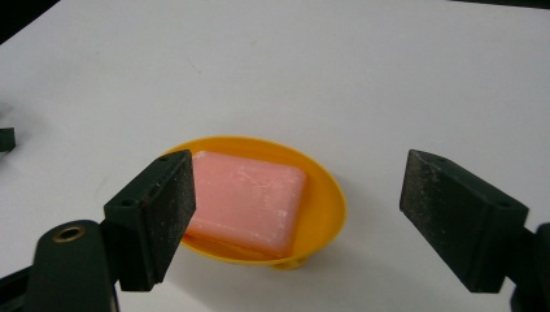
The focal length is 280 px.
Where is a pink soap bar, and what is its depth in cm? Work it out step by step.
Location: (247, 189)
Opposite edges: (234, 245), (251, 159)
Size in pixels = sqrt((251 - 234)^2 + (245 - 159)^2) = 88 px
Real size ≈ 5.2 cm
Depth = focal length * real size / size in pixels = 280 * 5.2 / 88 = 16.5 cm
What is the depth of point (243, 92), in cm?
28.4
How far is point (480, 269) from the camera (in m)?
0.07
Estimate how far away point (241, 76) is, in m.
0.30
